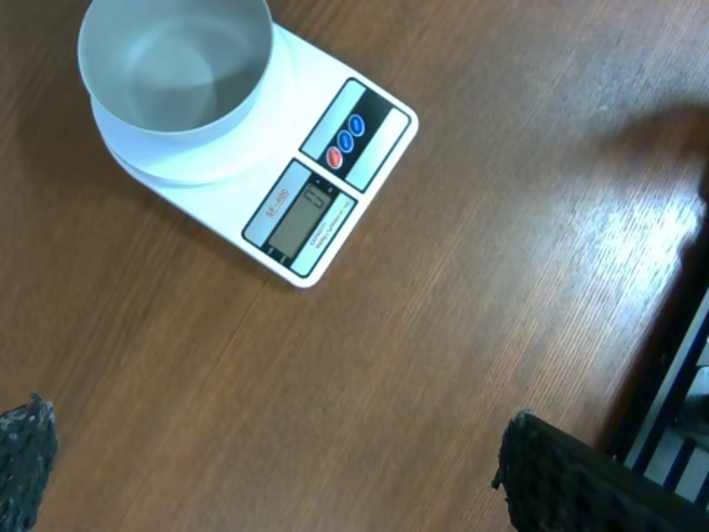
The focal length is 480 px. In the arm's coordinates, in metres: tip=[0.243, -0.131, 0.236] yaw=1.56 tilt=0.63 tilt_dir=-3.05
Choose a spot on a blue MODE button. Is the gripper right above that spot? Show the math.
Blue MODE button: pixel (355, 123)
Where the gripper would land: (311, 373)
Error right in the picture ≈ 0.032 m
Error up in the picture ≈ 0.176 m
Picture right, in the arm's axes = (cos(yaw), sin(yaw)) = (cos(1.56), sin(1.56)) = (0.011, 1.000)
Picture up, in the arm's axes = (-sin(yaw), cos(yaw)) = (-1.000, 0.011)
Move = error right × picture right + error up × picture up = 0.032 × (0.011, 1.000) + 0.176 × (-1.000, 0.011) = (-0.176, 0.034) m
New position = tip + move = (0.243, -0.131) + (-0.176, 0.034) = (0.067, -0.097) m
Length of the move = √((-0.176)² + 0.034²) = 0.179 m
Lined up (within 0.02 m)? 0.179 ≥ 0.02, so no
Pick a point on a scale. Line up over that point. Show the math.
Scale: pixel (279, 183)
Where the gripper would land: (311, 373)
Error right in the picture ≈ -0.021 m
Error up in the picture ≈ 0.131 m
Picture right, in the arm's axes = (cos(yaw), sin(yaw)) = (cos(1.56), sin(1.56)) = (0.011, 1.000)
Picture up, in the arm's axes = (-sin(yaw), cos(yaw)) = (-1.000, 0.011)
Move = error right × picture right + error up × picture up = -0.021 × (0.011, 1.000) + 0.131 × (-1.000, 0.011) = (-0.131, -0.020) m
New position = tip + move = (0.243, -0.131) + (-0.131, -0.020) = (0.112, -0.151) m
Length of the move = √((-0.131)² + (-0.020)²) = 0.133 m
Lined up before moving (within 0.02 m)? 0.133 ≥ 0.02, so no
